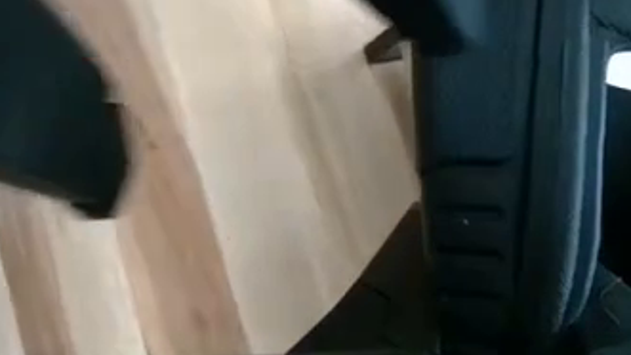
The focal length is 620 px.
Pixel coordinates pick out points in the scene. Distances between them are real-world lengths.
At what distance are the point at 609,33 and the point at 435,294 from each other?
0.121ft

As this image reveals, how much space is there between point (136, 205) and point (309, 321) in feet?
0.340

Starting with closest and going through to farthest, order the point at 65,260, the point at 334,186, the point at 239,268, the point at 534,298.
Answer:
the point at 534,298 < the point at 65,260 < the point at 239,268 < the point at 334,186

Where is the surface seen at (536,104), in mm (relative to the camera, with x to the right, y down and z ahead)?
(24, -8, 65)

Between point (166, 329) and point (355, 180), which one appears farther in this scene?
point (355, 180)

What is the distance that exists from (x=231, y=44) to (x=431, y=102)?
28.8 cm

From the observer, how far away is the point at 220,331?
0.312 m

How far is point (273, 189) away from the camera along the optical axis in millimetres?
337

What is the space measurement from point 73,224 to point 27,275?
2.7cm

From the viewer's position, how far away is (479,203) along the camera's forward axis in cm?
6.7

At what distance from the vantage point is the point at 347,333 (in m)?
0.066

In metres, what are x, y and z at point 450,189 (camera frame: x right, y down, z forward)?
(0.015, 0.001, 0.068)

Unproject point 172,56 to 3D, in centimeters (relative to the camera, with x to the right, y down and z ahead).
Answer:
(-7.2, -6.3, 33.1)

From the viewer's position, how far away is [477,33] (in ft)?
0.222

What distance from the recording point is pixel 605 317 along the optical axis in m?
0.064

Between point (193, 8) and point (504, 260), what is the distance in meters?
0.304

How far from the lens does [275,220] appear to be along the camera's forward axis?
0.334 m

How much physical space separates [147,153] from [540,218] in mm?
273

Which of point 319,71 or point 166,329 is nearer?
point 166,329

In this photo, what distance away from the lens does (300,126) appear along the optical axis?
0.350 m

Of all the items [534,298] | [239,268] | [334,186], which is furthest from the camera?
[334,186]

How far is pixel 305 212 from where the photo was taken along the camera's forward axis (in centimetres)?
34.1
